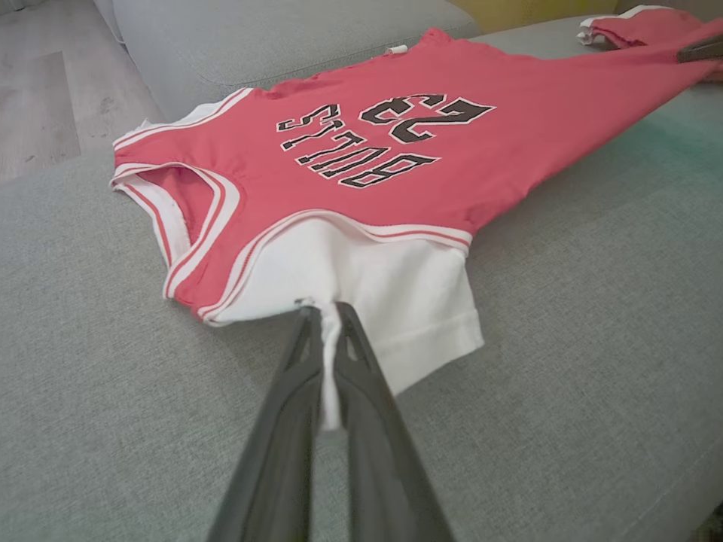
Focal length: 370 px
How far does the surface at column 422, row 219 lie from the point of view of this shot?
about 0.230 m
How far does the surface at column 65, row 467 lie from the point of view of this shot?
about 0.153 m
How far does the surface at column 717, row 102 lie from the point of view of this shot?
about 0.379 m
